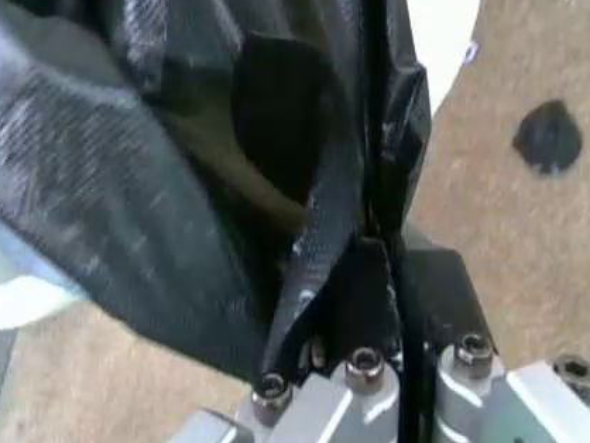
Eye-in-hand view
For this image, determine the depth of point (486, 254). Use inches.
Approximately 18.0 in.
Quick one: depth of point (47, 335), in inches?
Approximately 28.3 in.
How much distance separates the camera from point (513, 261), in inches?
Approximately 17.4 in.
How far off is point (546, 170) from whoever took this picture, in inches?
Approximately 17.8 in.
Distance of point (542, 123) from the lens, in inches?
Approximately 18.3 in.
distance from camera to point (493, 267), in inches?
Approximately 17.8 in.
